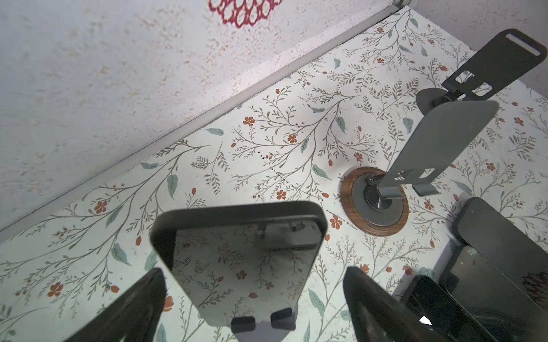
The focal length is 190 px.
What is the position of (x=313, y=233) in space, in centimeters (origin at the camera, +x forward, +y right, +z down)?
(7.7, 2.2, 2.4)

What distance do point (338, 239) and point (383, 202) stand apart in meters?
0.08

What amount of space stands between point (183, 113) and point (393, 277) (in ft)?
1.22

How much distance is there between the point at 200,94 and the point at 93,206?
0.700ft

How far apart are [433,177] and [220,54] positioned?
1.037 feet

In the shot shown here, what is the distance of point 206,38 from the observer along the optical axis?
0.853ft

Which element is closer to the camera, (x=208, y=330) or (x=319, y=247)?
(x=319, y=247)

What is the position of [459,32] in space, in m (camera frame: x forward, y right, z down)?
(0.455, 0.481, -0.304)

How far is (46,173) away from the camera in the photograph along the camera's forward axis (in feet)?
0.81

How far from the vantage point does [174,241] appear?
0.07 m

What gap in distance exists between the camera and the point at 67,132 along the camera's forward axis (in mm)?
230

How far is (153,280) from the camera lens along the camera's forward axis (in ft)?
0.27

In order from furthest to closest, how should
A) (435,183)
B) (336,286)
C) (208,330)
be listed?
(435,183)
(336,286)
(208,330)

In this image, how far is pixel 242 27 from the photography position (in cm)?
28.3

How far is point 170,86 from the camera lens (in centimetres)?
27.5

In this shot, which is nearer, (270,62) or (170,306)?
(170,306)

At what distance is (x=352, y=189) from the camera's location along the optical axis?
0.887 ft
